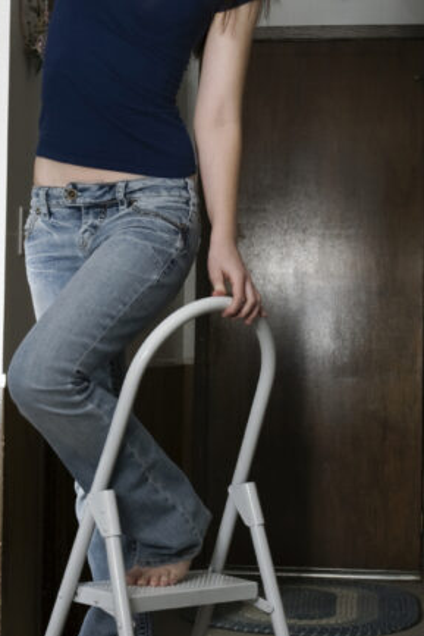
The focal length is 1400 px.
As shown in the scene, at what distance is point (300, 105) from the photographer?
18.4 feet

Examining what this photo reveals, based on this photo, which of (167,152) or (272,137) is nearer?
(167,152)

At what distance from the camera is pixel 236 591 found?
6.98 ft

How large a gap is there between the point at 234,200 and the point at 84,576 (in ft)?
7.21

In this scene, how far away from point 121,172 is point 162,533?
0.56 m

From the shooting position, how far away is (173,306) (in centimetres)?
521

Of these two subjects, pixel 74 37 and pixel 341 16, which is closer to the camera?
pixel 74 37

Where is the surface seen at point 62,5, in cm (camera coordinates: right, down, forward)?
(-24, -50, 220)

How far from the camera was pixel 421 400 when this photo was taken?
5.51 metres

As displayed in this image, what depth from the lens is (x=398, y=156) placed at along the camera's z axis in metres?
5.56

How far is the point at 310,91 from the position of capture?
5.60 m

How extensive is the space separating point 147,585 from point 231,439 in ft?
11.5

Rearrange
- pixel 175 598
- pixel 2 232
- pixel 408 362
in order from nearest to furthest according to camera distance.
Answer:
pixel 175 598
pixel 2 232
pixel 408 362

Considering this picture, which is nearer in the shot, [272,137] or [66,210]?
[66,210]

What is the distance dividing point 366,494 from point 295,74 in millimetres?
1688

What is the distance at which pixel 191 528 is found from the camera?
2.19 m

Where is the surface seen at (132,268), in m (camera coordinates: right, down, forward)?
(-0.12, -0.07, 2.05)

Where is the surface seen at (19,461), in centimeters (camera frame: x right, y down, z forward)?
(-45, 34, 329)

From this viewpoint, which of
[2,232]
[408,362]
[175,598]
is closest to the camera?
[175,598]

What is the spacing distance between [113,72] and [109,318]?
386mm

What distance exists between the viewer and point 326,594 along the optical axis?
16.6 ft

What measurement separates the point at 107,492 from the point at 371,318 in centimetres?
359

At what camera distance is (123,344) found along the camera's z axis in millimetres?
2123
